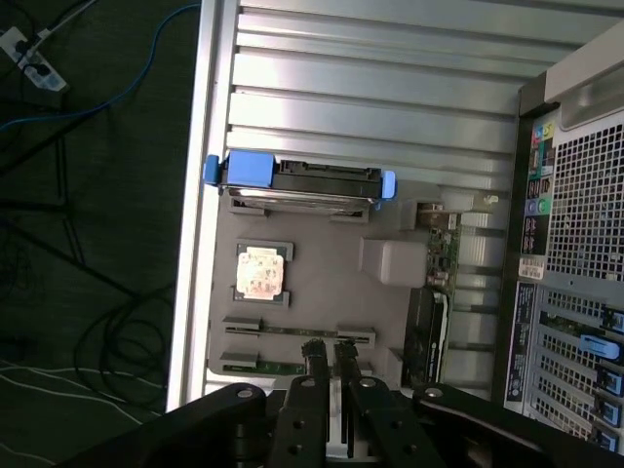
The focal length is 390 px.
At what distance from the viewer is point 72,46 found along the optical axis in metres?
1.178

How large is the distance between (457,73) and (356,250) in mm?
210

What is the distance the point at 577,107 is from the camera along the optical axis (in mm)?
312

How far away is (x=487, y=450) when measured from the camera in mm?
88

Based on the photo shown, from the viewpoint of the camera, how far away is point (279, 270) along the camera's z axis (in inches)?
14.40

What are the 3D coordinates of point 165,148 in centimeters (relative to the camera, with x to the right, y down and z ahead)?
(-45.4, -28.1, 119.1)

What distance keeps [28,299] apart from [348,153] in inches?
49.86

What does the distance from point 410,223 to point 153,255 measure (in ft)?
3.401

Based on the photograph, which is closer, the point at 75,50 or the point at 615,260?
the point at 615,260

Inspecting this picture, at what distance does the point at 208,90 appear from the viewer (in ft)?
1.252

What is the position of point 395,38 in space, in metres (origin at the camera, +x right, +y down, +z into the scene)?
(0.086, -0.204, 0.388)

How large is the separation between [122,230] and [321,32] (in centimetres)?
102.4

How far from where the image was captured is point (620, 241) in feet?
0.860

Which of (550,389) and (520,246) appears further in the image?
(520,246)

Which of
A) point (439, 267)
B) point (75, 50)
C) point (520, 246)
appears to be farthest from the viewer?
point (75, 50)

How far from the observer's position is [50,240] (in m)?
1.184

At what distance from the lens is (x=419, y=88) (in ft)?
1.277

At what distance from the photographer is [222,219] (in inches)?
14.94

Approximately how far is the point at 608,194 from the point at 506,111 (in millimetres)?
155

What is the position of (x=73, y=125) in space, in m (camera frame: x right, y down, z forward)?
(-0.689, -0.330, 1.104)

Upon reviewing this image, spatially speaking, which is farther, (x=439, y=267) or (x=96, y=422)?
(x=96, y=422)

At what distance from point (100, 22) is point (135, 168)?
1.531 feet

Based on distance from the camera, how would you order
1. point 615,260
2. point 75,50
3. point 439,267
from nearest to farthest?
point 615,260 → point 439,267 → point 75,50
